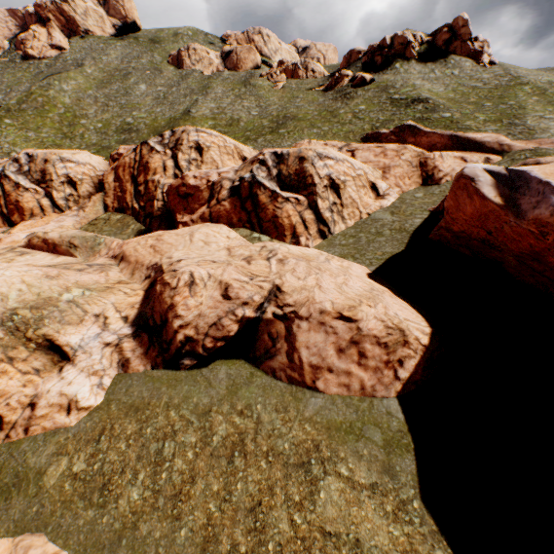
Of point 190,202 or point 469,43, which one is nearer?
point 190,202

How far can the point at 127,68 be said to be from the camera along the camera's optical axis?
80480 mm

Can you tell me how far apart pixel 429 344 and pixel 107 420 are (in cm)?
1467

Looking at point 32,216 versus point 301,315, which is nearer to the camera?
point 301,315

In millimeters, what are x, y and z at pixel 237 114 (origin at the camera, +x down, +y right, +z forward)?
(-30953, -7512, 59521)

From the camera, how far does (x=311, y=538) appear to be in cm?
974

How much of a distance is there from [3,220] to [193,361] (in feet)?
113

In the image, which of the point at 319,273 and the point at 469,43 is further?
the point at 469,43

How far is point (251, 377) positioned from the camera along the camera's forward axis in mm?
14997

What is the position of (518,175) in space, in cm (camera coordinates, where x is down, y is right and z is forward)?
(-496, 1184, 1477)

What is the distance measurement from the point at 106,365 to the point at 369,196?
23357mm

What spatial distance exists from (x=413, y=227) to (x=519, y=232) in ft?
31.4

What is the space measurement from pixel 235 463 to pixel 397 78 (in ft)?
218

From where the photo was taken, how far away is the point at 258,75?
74.1 meters

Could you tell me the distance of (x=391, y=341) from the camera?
13.5m

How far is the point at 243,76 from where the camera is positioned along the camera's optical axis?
7447 cm

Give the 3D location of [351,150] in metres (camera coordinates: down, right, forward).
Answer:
(-13.52, 8.05, 32.92)

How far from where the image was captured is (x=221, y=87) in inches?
2780

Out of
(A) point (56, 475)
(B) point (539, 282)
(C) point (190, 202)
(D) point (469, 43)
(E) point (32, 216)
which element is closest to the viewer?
(A) point (56, 475)

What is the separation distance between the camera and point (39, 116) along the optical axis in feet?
201

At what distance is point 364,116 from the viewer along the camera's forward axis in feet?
158

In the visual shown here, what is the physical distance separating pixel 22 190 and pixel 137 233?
53.8ft

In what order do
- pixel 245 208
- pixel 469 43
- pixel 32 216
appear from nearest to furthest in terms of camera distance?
pixel 245 208
pixel 32 216
pixel 469 43
